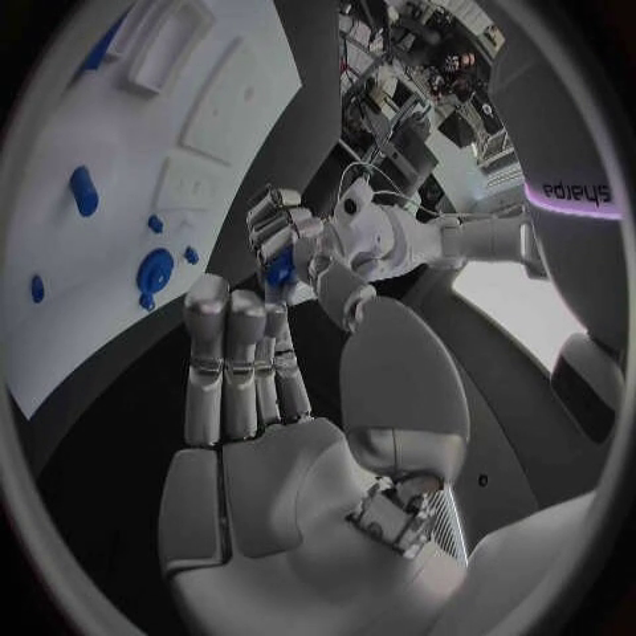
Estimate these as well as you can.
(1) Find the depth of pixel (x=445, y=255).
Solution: 293 mm.
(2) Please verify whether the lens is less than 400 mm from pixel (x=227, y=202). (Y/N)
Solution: Y.
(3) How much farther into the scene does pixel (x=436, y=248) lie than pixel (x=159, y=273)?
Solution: 100 mm.
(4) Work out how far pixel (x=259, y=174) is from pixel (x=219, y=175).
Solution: 123 mm.
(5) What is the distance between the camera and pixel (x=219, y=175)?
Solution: 209 mm.
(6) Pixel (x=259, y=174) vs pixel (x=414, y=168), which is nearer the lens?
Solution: Pixel (x=259, y=174).
